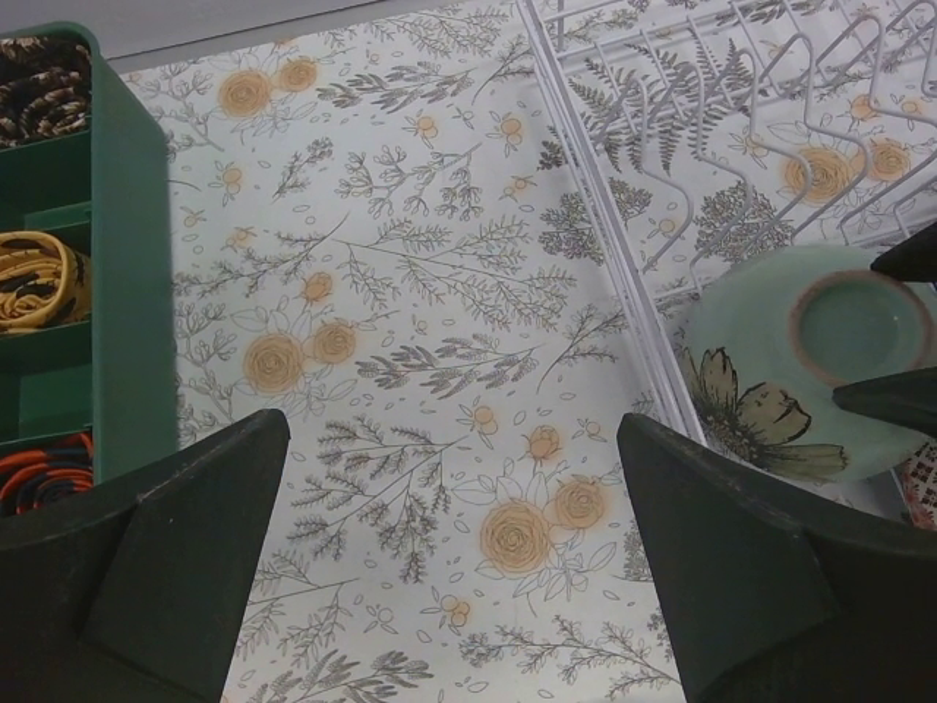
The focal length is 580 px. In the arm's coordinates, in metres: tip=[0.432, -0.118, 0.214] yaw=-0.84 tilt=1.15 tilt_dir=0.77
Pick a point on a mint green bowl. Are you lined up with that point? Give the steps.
Mint green bowl: at (798, 322)
Going straight down, the gripper lands at: (479, 477)
Error right in the image: about 0.139 m
Error up in the image: about 0.057 m
Image right, in the arm's axes = (cos(yaw), sin(yaw)) = (cos(-0.84), sin(-0.84)) = (0.667, -0.745)
Image up, in the arm's axes = (-sin(yaw), cos(yaw)) = (0.745, 0.667)
Move = error right * image right + error up * image up = 0.139 * (0.667, -0.745) + 0.057 * (0.745, 0.667) = (0.135, -0.066) m
Goal = tip + move = (0.432, -0.118) + (0.135, -0.066) = (0.567, -0.184) m
Distance to move = sqrt(0.135^2 + (-0.066)^2) = 0.150 m
Lined up (within 0.02 m)? 0.150 >= 0.02, so no
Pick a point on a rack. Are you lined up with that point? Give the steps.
Rack: at (633, 95)
Going straight down, the gripper lands at: (479, 477)
Error right in the image: about 0.103 m
Error up in the image: about 0.248 m
Image right, in the arm's axes = (cos(yaw), sin(yaw)) = (cos(-0.84), sin(-0.84)) = (0.667, -0.745)
Image up, in the arm's axes = (-sin(yaw), cos(yaw)) = (0.745, 0.667)
Move = error right * image right + error up * image up = 0.103 * (0.667, -0.745) + 0.248 * (0.745, 0.667) = (0.253, 0.089) m
Goal = tip + move = (0.432, -0.118) + (0.253, 0.089) = (0.685, -0.029) m
Distance to move = sqrt(0.253^2 + 0.089^2) = 0.268 m
Lined up (within 0.02 m)? 0.268 >= 0.02, so no
